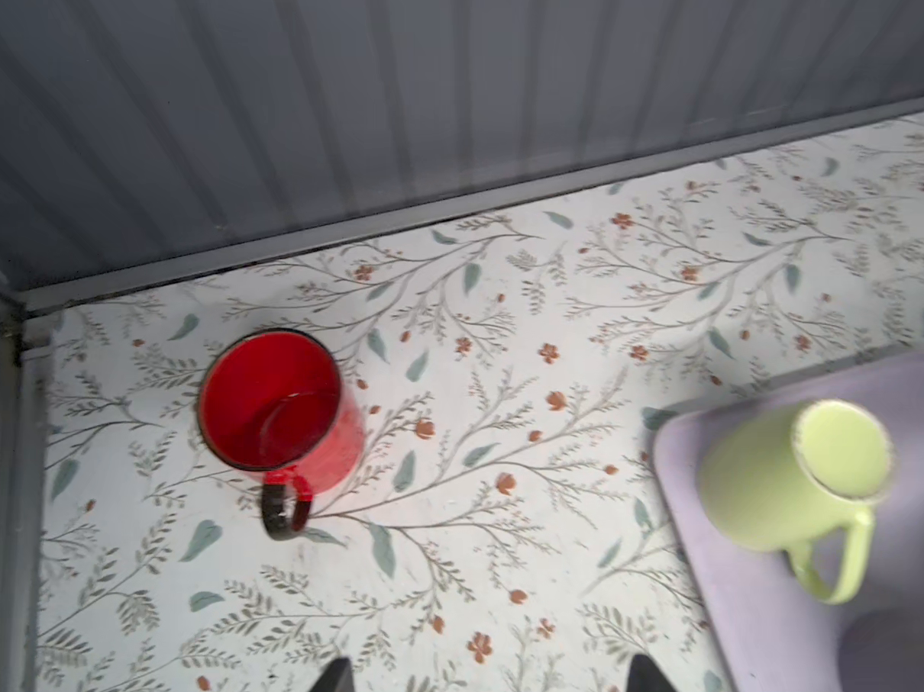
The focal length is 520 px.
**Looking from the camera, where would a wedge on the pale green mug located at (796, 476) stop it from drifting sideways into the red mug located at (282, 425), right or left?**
left

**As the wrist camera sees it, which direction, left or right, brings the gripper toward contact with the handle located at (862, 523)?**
right

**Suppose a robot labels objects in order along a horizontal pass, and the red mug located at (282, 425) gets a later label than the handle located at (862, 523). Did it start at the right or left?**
right

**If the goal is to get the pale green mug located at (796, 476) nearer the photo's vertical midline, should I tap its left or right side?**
right

